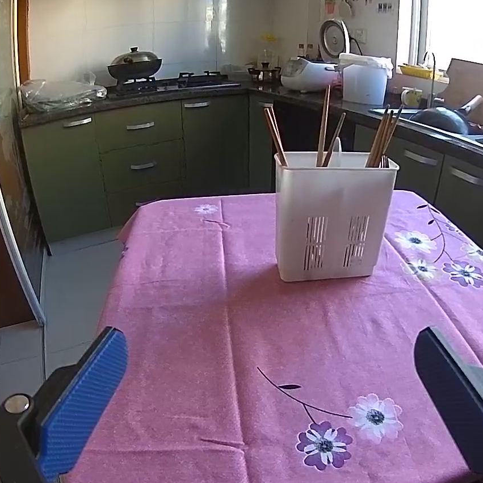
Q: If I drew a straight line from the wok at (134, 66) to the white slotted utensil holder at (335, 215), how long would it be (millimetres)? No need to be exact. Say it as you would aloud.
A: one thousand seven hundred twenty-six millimetres
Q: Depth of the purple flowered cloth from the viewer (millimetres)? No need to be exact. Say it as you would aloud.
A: three hundred fifty-eight millimetres
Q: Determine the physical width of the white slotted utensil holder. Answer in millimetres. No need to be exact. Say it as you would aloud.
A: one hundred thirty-eight millimetres
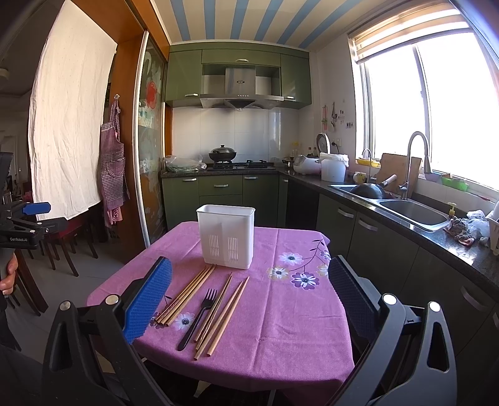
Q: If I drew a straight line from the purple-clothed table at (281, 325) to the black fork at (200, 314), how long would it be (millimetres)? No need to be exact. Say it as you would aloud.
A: one hundred sixty-two millimetres
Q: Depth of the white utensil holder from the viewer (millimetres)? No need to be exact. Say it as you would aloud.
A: four hundred seventy-eight millimetres
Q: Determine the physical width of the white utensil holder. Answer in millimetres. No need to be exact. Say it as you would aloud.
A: one hundred forty-three millimetres
